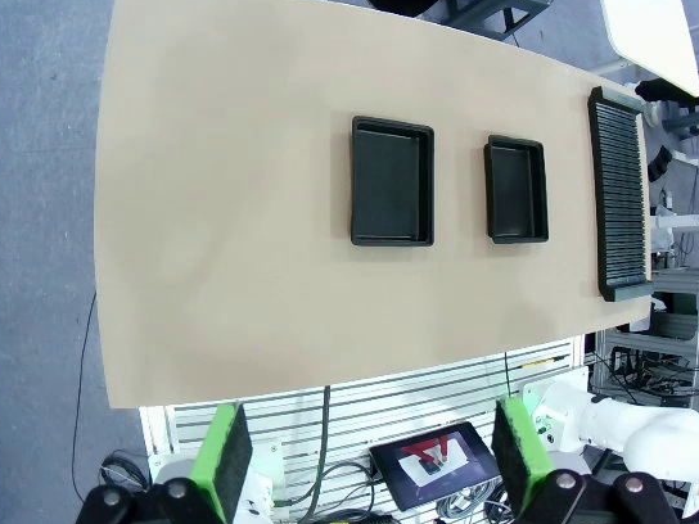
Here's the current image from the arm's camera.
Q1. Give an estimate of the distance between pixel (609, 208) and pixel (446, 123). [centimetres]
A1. About 45.3 cm.

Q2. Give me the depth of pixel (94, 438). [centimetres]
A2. Roughly 128.1 cm from the viewpoint.

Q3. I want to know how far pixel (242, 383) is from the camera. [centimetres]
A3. Somewhere near 62.4 cm.

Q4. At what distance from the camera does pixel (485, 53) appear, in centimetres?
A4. Pixel (485, 53) sits about 78.4 cm away.

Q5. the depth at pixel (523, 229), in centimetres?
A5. That's 82.6 cm.

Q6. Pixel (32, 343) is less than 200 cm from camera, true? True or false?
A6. true

